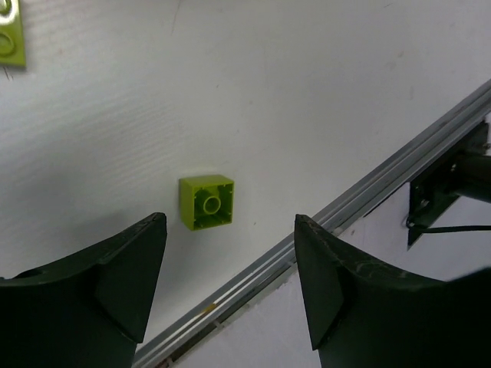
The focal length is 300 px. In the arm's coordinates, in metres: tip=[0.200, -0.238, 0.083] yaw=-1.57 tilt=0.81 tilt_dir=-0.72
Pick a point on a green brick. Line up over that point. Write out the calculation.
Green brick: pixel (205, 195)
Spot straight below the gripper: (172, 184)
Offset right in the picture ≈ 0.015 m
Offset up in the picture ≈ -0.006 m
Picture right, in the arm's axes = (cos(yaw), sin(yaw)) = (cos(-1.57), sin(-1.57)) = (0.001, -1.000)
Picture up, in the arm's axes = (-sin(yaw), cos(yaw)) = (1.000, 0.001)
Move = offset right · picture right + offset up · picture up = 0.015 · (0.001, -1.000) + (-0.006) · (1.000, 0.001) = (-0.006, -0.015) m
New position = tip + move = (0.200, -0.238) + (-0.006, -0.015) = (0.194, -0.253) m
Distance to move = √((-0.006)² + (-0.015)²) = 0.016 m
Lined up already (within 0.02 m)? 0.016 < 0.02, so yes
